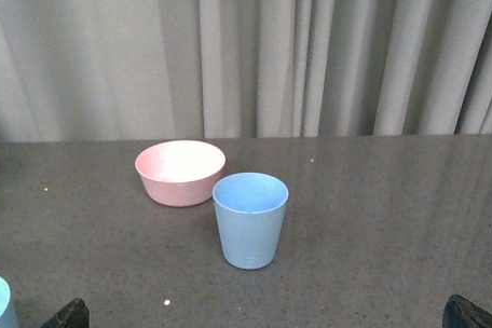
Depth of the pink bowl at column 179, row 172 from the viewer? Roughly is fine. 24 inches
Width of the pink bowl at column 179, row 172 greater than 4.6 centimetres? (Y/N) Y
